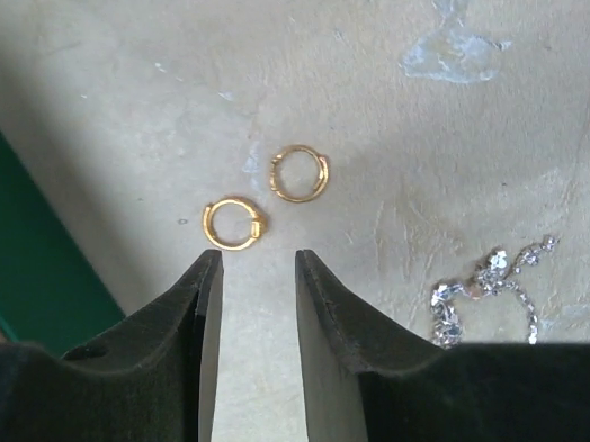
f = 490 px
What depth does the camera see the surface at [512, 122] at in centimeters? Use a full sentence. Seen from the camera, the surface at [512, 122] lies at a depth of 18.0 centimetres.
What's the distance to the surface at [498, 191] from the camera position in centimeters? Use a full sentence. Seen from the camera, the surface at [498, 191] lies at a depth of 18.7 centimetres.
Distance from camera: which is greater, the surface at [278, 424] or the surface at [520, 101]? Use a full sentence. Of the surface at [278, 424] and the surface at [520, 101], the more remote from the camera is the surface at [278, 424].
